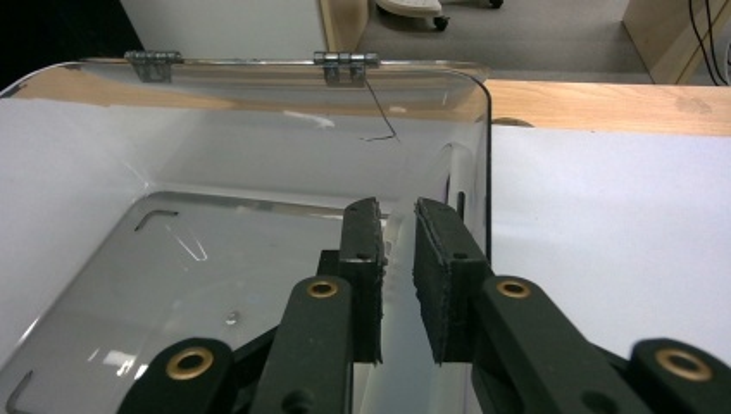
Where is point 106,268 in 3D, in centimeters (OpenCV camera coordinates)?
(-15.9, 3.8, 22.8)

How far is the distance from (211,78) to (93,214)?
0.126m

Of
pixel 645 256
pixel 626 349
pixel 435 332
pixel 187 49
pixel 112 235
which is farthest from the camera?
pixel 187 49

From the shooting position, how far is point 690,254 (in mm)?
200

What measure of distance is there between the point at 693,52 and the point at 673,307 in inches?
55.42

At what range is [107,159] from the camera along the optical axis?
23.8cm

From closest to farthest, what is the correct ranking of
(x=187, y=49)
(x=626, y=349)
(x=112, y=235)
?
1. (x=626, y=349)
2. (x=112, y=235)
3. (x=187, y=49)

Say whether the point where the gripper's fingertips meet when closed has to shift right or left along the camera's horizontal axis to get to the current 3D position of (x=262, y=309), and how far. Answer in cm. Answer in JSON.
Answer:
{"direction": "left", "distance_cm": 6.4}

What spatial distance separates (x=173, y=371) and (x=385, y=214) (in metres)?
0.193

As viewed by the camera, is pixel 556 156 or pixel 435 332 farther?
pixel 556 156

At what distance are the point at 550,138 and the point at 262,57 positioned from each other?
1379 mm

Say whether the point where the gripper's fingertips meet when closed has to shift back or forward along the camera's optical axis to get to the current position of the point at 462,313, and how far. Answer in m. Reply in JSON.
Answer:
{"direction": "back", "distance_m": 0.033}

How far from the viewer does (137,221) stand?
25.2 cm

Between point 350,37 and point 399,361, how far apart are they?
1601mm

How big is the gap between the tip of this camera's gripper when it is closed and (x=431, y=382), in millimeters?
93

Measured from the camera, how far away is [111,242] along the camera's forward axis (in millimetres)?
242

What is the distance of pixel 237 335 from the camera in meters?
0.193

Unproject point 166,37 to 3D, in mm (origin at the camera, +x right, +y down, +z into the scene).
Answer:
(-762, -653, 1431)

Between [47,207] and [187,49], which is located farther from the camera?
[187,49]

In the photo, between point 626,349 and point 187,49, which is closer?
point 626,349

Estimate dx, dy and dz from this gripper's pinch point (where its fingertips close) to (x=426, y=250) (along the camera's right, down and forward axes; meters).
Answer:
(0.006, 0.004, -0.021)

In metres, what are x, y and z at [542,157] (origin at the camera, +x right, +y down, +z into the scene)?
(0.122, -0.034, 0.257)

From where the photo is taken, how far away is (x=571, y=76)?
1.379 metres

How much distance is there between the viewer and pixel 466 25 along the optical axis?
1.710 meters

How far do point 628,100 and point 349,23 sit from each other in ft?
4.597

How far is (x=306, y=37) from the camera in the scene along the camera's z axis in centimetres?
134.9

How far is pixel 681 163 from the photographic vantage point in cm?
24.2
